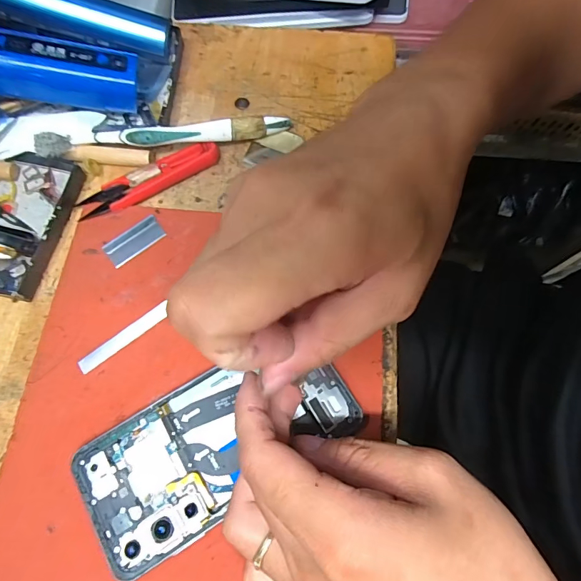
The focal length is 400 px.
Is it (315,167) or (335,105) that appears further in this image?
(335,105)

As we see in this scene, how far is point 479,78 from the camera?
0.561 feet

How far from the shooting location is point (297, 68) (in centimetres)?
31.7

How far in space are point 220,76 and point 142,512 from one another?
0.994 feet

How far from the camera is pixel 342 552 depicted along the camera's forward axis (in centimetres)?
13.5

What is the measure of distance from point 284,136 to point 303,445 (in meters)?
0.21

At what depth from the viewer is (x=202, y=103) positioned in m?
0.31

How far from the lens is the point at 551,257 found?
27.58 inches

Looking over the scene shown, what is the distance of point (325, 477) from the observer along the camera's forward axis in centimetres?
15.1

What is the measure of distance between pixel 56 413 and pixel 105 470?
46mm

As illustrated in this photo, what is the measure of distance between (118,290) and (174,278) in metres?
0.04

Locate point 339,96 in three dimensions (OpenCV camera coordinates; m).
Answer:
(0.038, -0.150, 0.309)

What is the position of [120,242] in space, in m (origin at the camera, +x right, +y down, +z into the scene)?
(-0.110, -0.031, 0.259)

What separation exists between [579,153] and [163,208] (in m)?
0.53

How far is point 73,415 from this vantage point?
22.5 cm

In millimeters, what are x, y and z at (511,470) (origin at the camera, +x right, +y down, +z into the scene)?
(182, 148, 329)

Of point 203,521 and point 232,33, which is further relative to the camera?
point 232,33

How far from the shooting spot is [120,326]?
0.24m

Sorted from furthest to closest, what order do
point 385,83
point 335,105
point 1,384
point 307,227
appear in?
point 335,105
point 1,384
point 385,83
point 307,227

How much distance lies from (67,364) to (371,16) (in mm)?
370

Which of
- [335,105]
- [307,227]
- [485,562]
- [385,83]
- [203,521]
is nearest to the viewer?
[307,227]

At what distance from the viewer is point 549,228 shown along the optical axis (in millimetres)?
701

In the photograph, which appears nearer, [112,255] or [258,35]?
[112,255]
